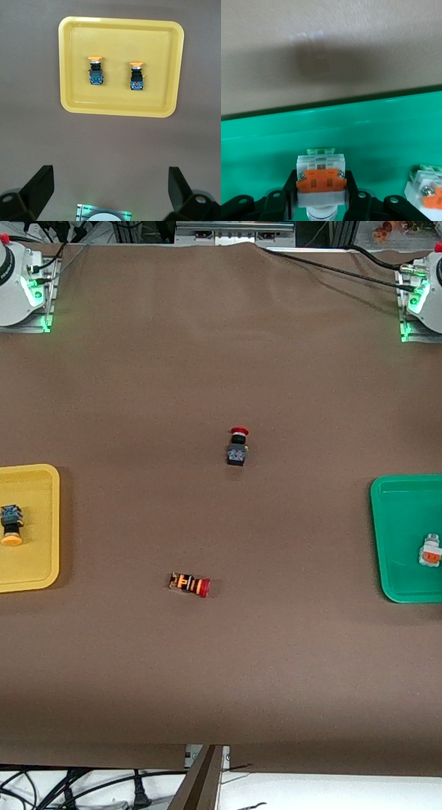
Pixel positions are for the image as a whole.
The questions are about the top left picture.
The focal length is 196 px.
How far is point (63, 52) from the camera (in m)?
0.534
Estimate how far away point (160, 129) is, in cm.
61.0
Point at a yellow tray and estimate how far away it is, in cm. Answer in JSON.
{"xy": [122, 30], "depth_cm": 54.2}
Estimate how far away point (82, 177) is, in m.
0.664
